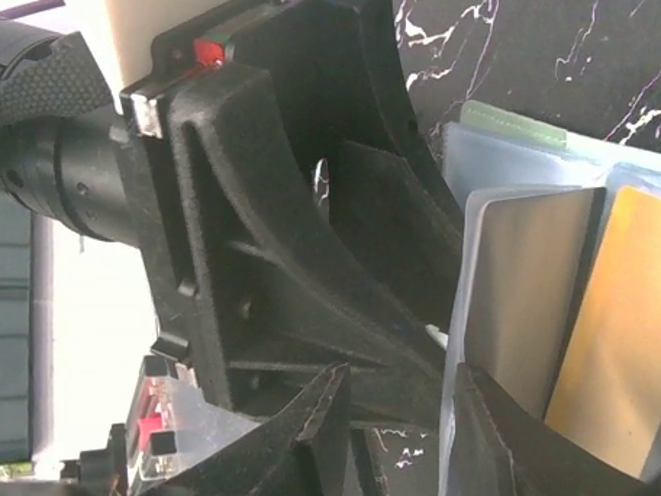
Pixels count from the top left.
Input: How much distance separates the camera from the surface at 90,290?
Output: 2.460 m
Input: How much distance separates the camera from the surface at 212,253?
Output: 0.152 m
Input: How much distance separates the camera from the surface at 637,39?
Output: 0.171 m
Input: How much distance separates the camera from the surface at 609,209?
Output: 0.163 m
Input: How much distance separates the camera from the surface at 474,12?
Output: 0.244 m
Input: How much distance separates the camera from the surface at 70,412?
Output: 2.237 m
